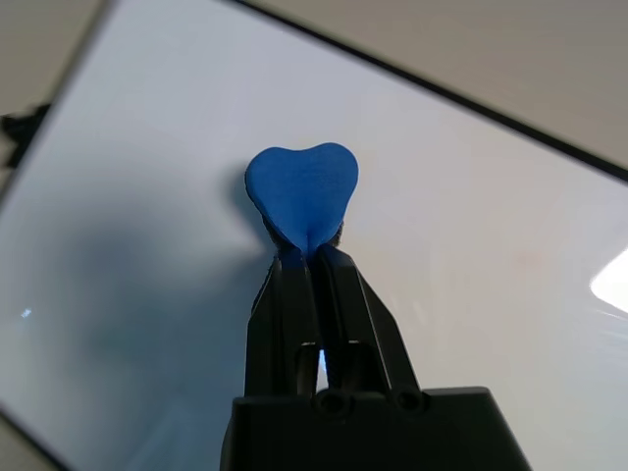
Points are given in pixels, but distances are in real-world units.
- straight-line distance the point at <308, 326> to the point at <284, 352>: 0.8 cm
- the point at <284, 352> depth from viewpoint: 7.7 cm
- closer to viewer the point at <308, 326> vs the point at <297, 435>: The point at <297, 435>
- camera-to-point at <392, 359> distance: 7.8 cm
